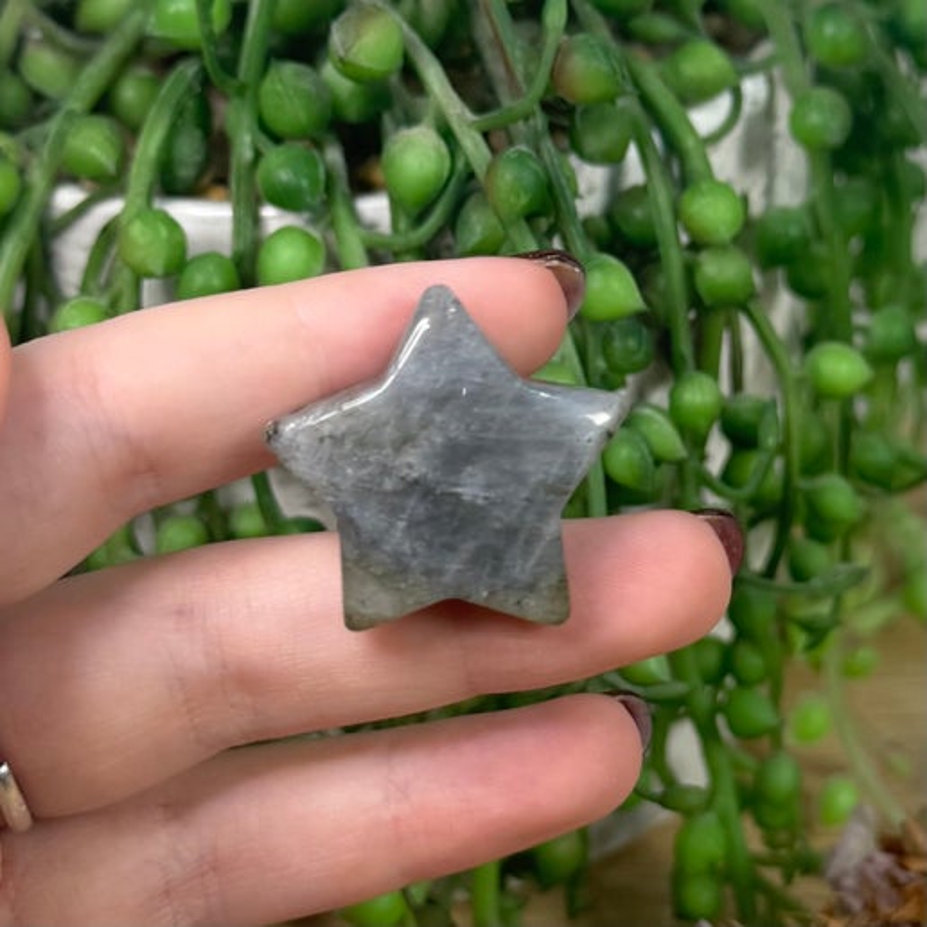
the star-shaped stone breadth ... 29 mm
